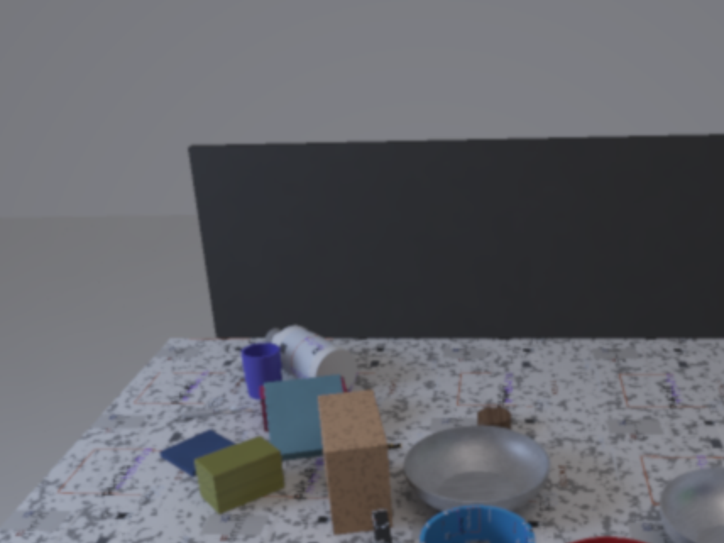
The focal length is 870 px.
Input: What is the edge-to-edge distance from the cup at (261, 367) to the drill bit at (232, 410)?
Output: 29mm
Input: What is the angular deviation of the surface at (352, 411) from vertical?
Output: 90°
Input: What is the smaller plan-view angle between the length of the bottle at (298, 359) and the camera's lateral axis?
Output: 55°
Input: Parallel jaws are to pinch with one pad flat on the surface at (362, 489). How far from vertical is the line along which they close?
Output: 90°
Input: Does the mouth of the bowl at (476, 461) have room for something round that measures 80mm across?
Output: yep
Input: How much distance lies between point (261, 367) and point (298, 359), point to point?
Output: 50mm
